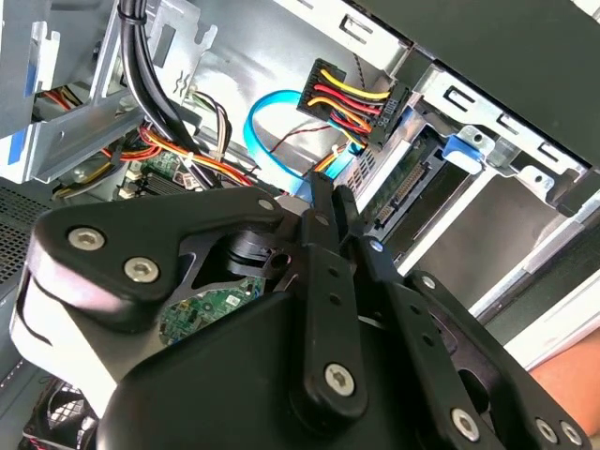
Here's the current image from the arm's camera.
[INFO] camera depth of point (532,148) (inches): 6
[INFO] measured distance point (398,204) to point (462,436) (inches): 5
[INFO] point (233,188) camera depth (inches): 4
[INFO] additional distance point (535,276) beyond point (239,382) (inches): 4
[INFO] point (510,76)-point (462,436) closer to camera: point (462,436)
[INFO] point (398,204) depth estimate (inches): 7
